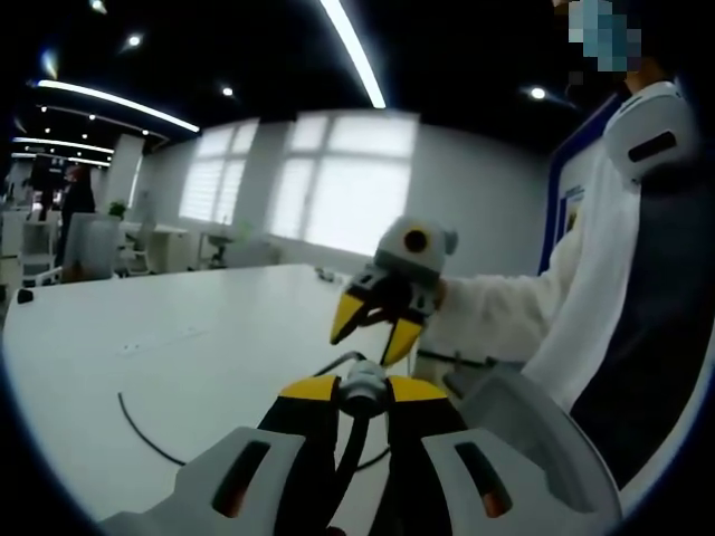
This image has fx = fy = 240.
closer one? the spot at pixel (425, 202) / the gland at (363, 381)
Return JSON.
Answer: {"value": "gland at (363, 381)"}
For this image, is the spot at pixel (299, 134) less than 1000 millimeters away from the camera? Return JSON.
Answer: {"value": false}
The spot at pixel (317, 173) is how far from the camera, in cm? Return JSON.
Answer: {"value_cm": 256}
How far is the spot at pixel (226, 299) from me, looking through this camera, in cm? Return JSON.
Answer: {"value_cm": 84}
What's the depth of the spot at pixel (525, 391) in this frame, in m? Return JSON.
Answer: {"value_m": 0.19}
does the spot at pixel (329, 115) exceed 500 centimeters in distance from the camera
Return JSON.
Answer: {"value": false}
